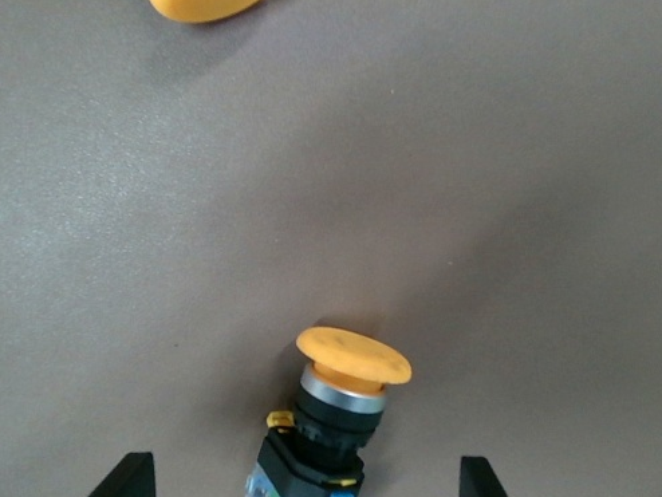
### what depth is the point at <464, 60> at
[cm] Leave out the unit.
17.4

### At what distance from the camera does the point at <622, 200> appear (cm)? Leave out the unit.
18.4

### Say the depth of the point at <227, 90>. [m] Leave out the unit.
0.171

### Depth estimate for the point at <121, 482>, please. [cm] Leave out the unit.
12.8

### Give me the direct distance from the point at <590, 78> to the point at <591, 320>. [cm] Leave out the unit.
8.7

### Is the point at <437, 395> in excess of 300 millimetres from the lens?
Nope

